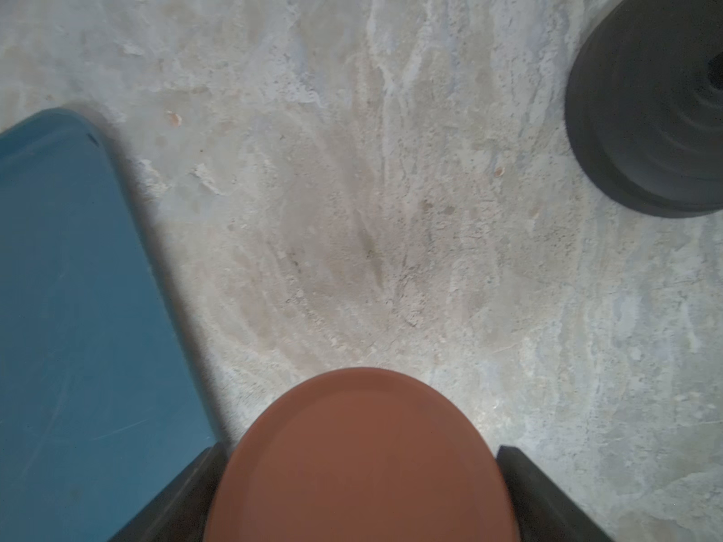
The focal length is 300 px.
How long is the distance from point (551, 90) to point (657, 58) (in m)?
0.04

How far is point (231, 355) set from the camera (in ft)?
0.62

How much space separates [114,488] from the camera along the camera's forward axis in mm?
189

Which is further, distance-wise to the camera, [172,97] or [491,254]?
[172,97]

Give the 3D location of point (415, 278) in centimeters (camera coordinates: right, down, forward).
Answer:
(3.1, 0.5, 18.0)

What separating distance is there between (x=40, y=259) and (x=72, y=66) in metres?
0.12

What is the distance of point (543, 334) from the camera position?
0.17 m

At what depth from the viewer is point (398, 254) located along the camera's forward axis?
181mm

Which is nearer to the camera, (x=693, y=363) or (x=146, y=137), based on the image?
(x=693, y=363)

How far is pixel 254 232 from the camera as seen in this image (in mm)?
189

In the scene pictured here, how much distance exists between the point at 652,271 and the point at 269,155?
228 millimetres

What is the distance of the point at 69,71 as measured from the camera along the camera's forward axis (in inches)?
8.03

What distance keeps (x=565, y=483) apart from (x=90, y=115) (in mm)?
361

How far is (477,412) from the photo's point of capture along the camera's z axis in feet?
0.57

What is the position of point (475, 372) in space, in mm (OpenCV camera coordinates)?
(66, 56, 175)

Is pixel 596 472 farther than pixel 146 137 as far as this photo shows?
No

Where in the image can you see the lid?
(362,451)

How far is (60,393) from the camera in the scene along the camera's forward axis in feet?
0.63
